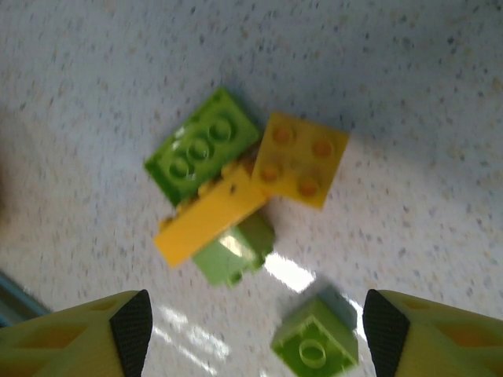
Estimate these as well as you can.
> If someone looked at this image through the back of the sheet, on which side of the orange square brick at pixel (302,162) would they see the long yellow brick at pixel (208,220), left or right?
Right.
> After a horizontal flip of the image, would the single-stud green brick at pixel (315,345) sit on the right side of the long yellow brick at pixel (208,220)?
No.
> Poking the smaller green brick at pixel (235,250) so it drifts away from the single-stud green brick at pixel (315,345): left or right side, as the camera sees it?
Right.
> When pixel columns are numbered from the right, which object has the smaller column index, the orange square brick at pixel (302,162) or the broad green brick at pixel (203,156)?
The orange square brick.
